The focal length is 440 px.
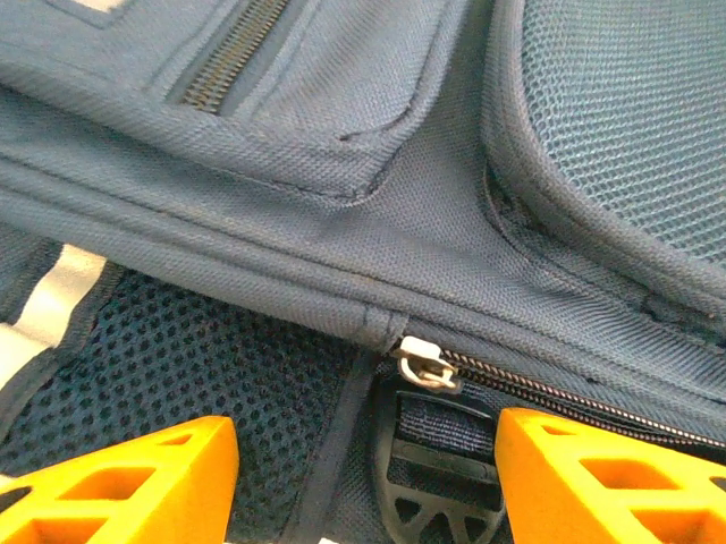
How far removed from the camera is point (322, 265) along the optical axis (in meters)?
0.09

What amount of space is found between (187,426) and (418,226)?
0.203 ft

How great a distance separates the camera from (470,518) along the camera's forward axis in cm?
9.6

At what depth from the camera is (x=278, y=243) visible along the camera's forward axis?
0.276ft

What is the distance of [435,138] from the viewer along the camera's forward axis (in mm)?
103

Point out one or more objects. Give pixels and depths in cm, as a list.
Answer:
- black strap buckle (437, 482): 9.6 cm

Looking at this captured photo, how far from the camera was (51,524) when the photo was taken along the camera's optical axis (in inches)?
2.34

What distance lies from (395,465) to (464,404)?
2.0 centimetres

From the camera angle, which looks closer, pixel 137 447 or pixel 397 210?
pixel 137 447

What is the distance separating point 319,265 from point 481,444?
54 millimetres

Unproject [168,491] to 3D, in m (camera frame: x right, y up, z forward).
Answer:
(-0.028, -0.033, 0.064)

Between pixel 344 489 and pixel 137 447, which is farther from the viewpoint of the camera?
pixel 344 489

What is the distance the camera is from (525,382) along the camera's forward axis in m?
0.09

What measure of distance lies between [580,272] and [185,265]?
8.4 centimetres

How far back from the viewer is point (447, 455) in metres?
0.10

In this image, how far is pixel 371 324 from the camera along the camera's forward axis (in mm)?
88

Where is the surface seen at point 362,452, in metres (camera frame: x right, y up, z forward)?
(0.001, -0.042, 0.101)
